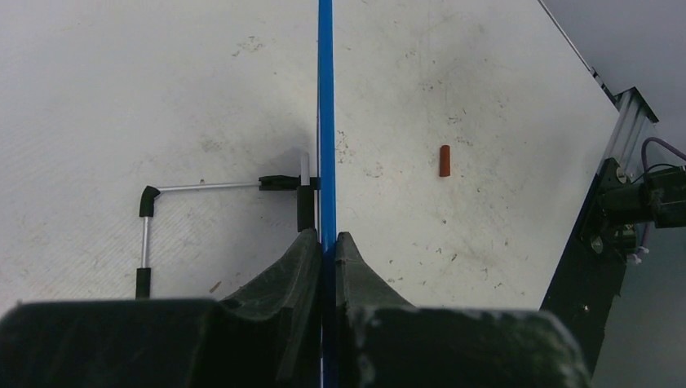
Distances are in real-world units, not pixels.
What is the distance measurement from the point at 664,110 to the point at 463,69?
20.40 inches

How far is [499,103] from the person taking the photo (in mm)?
527

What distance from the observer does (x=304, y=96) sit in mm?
384

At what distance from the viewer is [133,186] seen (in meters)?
0.295

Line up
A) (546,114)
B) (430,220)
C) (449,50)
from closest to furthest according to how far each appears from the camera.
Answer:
(430,220) → (449,50) → (546,114)

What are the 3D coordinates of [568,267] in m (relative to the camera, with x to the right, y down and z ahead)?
(0.334, 0.110, 0.520)

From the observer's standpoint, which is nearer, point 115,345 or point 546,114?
point 115,345

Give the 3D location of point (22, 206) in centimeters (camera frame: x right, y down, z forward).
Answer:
(-24.0, 0.9, 26.0)

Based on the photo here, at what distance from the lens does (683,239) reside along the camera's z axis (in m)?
0.688

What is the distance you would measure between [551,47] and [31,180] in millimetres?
744

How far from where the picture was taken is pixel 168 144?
314 millimetres

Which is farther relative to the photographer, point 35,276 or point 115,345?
point 35,276

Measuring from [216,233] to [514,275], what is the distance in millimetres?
384

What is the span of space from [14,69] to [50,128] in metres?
0.053

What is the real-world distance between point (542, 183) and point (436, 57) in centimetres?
25.0

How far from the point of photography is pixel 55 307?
34mm

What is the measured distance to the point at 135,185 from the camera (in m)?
0.296

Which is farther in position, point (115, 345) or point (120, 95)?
point (120, 95)

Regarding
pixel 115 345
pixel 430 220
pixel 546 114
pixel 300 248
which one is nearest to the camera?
pixel 115 345

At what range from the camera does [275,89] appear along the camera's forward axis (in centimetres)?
37.0

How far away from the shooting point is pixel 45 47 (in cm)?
28.7

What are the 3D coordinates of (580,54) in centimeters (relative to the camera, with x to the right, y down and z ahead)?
(45.2, -26.6, 67.0)

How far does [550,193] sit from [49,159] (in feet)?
2.001
